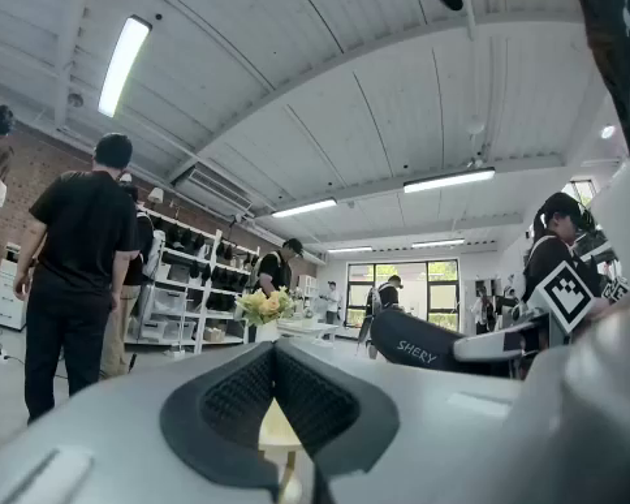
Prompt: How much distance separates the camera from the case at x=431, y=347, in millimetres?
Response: 253 millimetres.

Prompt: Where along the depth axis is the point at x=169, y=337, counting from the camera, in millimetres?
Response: 2171 millimetres.

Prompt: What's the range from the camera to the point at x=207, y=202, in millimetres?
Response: 3340 millimetres.

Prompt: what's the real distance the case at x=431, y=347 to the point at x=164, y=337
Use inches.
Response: 120.3 inches.

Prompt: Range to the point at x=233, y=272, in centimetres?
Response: 334.0 centimetres.

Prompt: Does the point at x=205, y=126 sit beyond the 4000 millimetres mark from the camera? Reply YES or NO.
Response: NO.

